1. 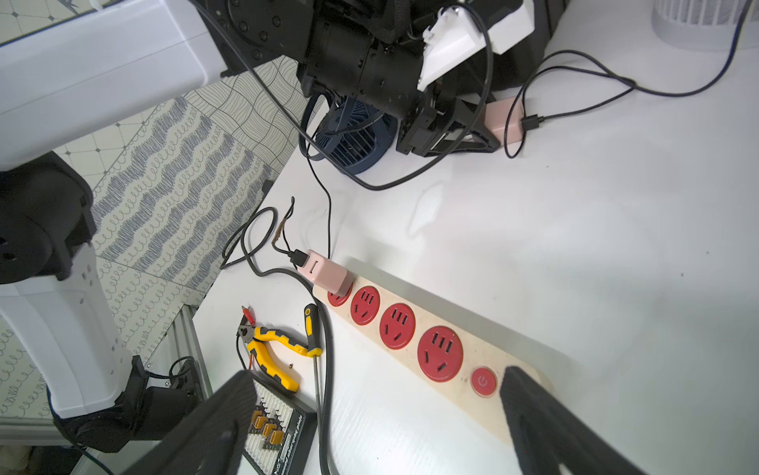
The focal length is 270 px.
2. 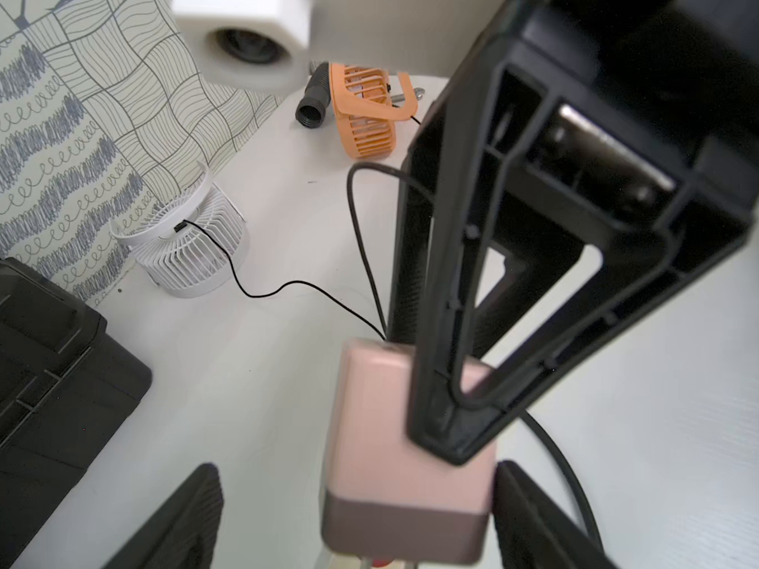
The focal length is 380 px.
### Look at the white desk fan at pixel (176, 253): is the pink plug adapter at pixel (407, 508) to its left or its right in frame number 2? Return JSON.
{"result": "right"}

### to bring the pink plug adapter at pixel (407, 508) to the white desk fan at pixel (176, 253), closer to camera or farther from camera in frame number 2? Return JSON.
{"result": "farther"}

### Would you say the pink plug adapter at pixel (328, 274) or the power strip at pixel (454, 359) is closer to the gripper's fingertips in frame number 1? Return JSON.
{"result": "power strip"}

